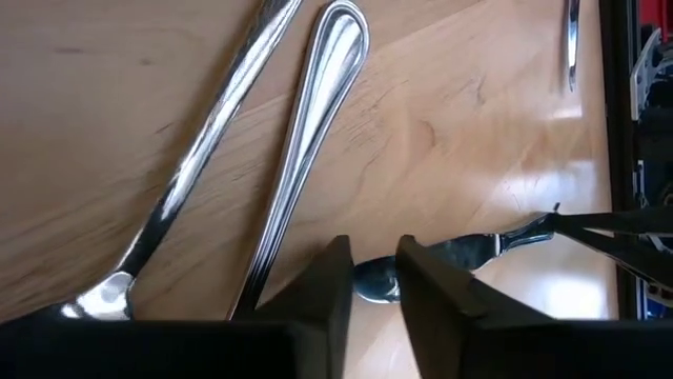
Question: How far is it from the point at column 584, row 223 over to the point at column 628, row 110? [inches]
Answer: 7.8 inches

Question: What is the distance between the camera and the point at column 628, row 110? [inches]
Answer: 13.3 inches

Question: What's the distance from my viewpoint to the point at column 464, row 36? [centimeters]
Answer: 13.6 centimeters

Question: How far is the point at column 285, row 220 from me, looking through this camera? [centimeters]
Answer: 8.1 centimeters

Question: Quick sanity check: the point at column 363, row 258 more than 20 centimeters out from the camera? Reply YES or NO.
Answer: NO

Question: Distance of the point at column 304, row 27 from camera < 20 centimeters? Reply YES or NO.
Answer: YES

